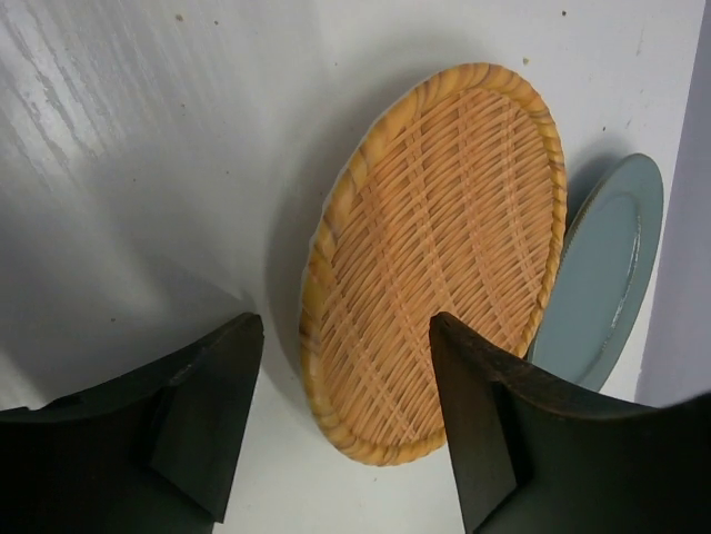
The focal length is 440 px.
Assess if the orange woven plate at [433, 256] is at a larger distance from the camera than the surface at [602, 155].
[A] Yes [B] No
[B]
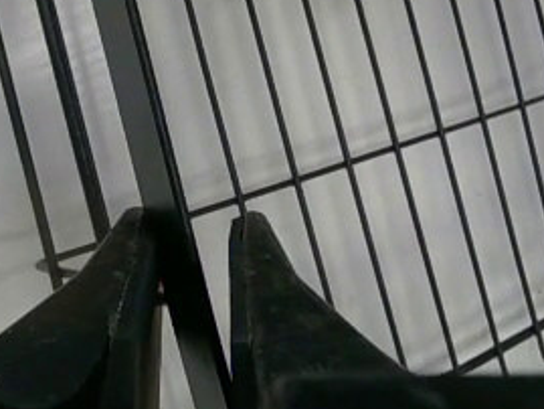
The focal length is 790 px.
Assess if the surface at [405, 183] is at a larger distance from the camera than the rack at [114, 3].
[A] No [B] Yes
[B]
